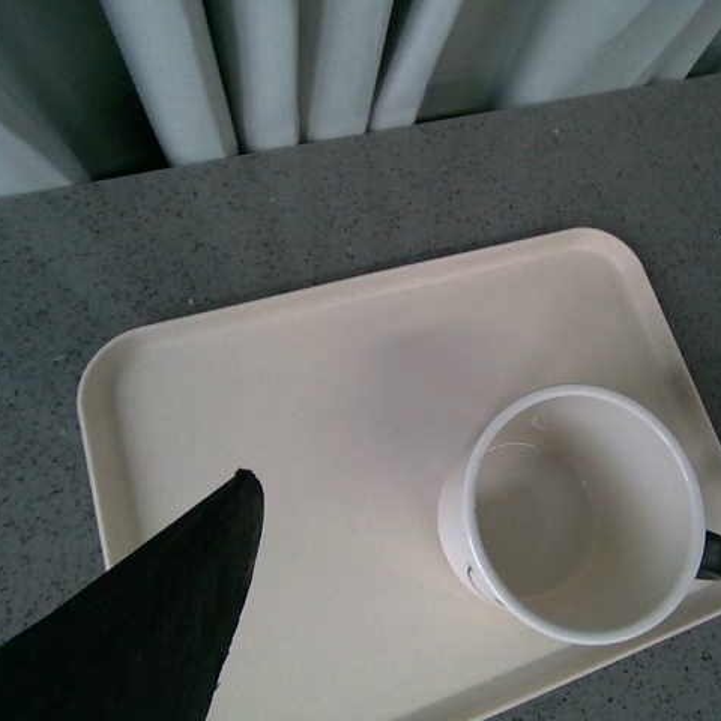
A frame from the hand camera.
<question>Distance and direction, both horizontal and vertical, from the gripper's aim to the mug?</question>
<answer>right: 2.2 in, then down: 5.8 in</answer>
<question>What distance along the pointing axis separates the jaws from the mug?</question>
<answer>5.9 in</answer>
